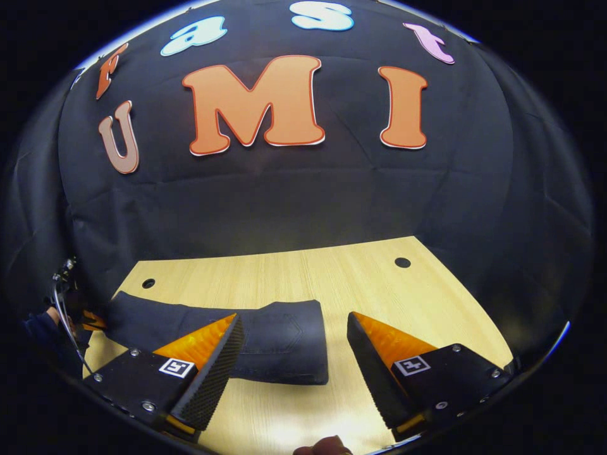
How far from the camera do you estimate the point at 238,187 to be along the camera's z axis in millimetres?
553

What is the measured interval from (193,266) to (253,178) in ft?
1.351

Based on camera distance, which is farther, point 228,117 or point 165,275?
point 165,275

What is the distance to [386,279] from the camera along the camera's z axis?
1.769 feet

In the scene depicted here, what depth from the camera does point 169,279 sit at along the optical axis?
0.568m

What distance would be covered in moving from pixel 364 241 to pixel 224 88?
70.3 cm

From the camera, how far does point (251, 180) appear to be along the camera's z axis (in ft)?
1.780

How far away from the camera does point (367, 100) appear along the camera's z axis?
1.370 feet

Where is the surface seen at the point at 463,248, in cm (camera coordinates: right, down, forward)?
(69.3, 9.6, 67.9)

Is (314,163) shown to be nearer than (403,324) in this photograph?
No

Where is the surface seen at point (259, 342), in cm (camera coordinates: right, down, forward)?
(-8.6, 26.5, 34.9)

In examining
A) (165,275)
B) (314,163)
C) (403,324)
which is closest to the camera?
(403,324)

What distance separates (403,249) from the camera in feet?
2.192

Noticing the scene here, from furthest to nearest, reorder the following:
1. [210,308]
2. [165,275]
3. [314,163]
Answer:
1. [165,275]
2. [314,163]
3. [210,308]

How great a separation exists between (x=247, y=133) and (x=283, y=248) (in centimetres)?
43.0

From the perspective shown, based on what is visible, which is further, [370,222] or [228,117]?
[370,222]

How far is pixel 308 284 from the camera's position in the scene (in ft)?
1.790

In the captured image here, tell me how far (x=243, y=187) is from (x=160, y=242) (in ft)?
1.448

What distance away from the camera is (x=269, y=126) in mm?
456

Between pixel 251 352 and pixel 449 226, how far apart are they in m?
0.824

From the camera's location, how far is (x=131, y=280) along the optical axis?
54.4 cm

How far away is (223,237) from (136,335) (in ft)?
1.519

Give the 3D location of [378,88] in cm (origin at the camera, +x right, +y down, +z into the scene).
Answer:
(20.5, -41.9, 39.2)
